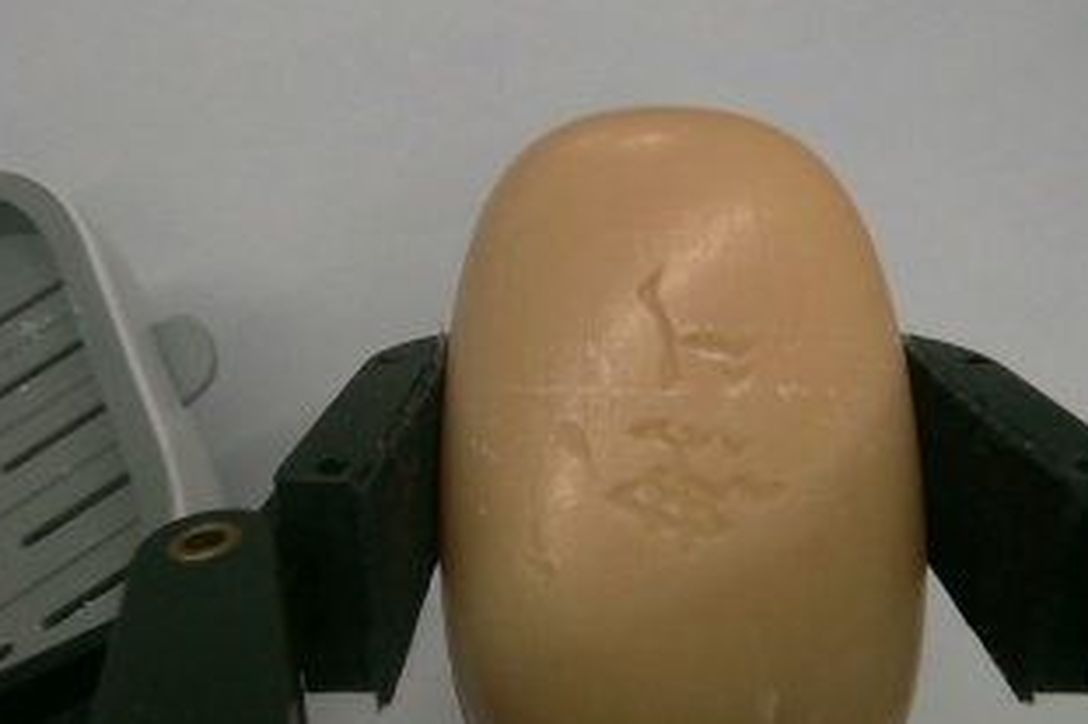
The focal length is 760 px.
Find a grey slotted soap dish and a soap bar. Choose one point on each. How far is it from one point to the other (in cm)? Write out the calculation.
Grey slotted soap dish: at (26, 456), depth ≈ 14.3 cm
Soap bar: at (687, 543), depth ≈ 7.5 cm
Gap across the image ≈ 11.7 cm
Depth gap = 14.3 - 7.5 = 6.8 cm
Distance = sqrt(gap across the image^2 + depth gap^2) = sqrt(11.7^2 + 6.8^2) = 13.5 cm
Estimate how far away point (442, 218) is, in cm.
22.3
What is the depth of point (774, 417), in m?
0.079
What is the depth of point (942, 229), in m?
0.234
